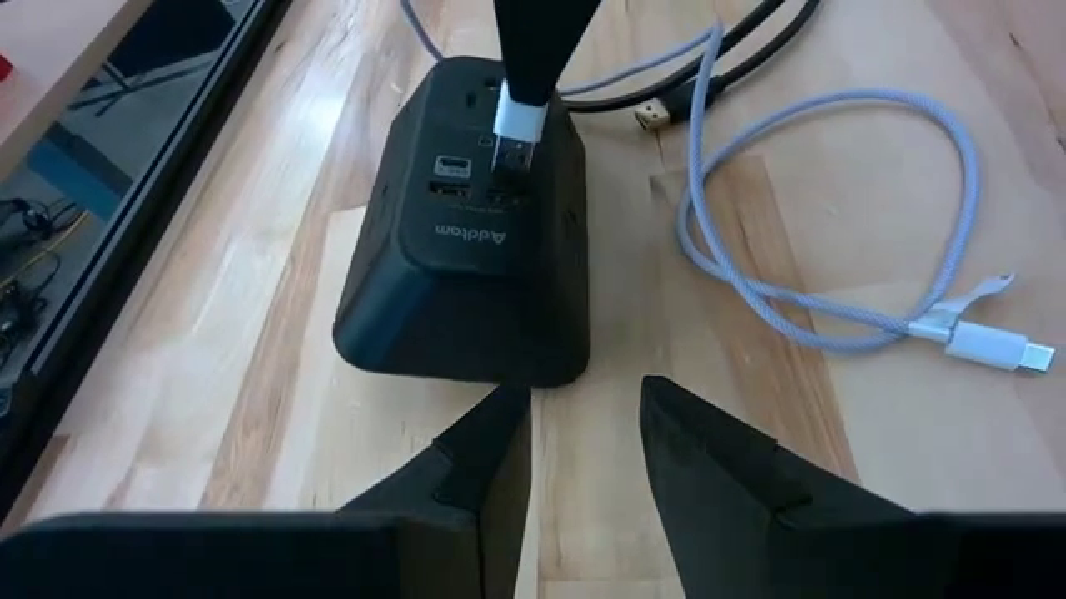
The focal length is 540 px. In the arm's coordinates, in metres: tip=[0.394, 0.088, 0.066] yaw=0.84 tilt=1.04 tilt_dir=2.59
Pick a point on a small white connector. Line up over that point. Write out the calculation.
Small white connector: pixel (991, 346)
Where the gripper would land: (638, 503)
Offset right in the picture ≈ 0.106 m
Offset up in the picture ≈ 0.032 m
Picture right, in the arm's axes = (cos(yaw), sin(yaw)) = (cos(0.84), sin(0.84)) = (0.667, 0.745)
Picture up, in the arm's axes = (-sin(yaw), cos(yaw)) = (-0.745, 0.667)
Move = offset right · picture right + offset up · picture up = 0.106 · (0.667, 0.745) + 0.032 · (-0.745, 0.667) = (0.047, 0.100) m
New position = tip + move = (0.394, 0.088) + (0.047, 0.100) = (0.441, 0.188) m
Distance to move = √(0.047² + 0.100²) = 0.110 m
Lined up already (within 0.02 m)? 0.110 ≥ 0.02, so no
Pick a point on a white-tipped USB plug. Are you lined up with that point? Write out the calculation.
White-tipped USB plug: pixel (518, 128)
Where the gripper would land: (638, 503)
Offset right in the picture ≈ -0.015 m
Offset up in the picture ≈ 0.091 m
Picture right, in the arm's axes = (cos(yaw), sin(yaw)) = (cos(0.84), sin(0.84)) = (0.667, 0.745)
Picture up, in the arm's axes = (-sin(yaw), cos(yaw)) = (-0.745, 0.667)
Move = offset right · picture right + offset up · picture up = -0.015 · (0.667, 0.745) + 0.091 · (-0.745, 0.667) = (-0.078, 0.050) m
New position = tip + move = (0.394, 0.088) + (-0.078, 0.050) = (0.316, 0.138) m
Distance to move = √((-0.078)² + 0.050²) = 0.093 m
Lined up (within 0.02 m)? 0.093 ≥ 0.02, so no
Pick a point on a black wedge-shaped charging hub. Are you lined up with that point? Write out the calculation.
Black wedge-shaped charging hub: pixel (470, 233)
Where the gripper would land: (638, 503)
Offset right in the picture ≈ -0.033 m
Offset up in the picture ≈ 0.063 m
Picture right, in the arm's axes = (cos(yaw), sin(yaw)) = (cos(0.84), sin(0.84)) = (0.667, 0.745)
Picture up, in the arm's axes = (-sin(yaw), cos(yaw)) = (-0.745, 0.667)
Move = offset right · picture right + offset up · picture up = -0.033 · (0.667, 0.745) + 0.063 · (-0.745, 0.667) = (-0.069, 0.017) m
New position = tip + move = (0.394, 0.088) + (-0.069, 0.017) = (0.325, 0.105) m
Distance to move = √((-0.069)² + 0.017²) = 0.071 m
Lined up (within 0.02 m)? 0.071 ≥ 0.02, so no
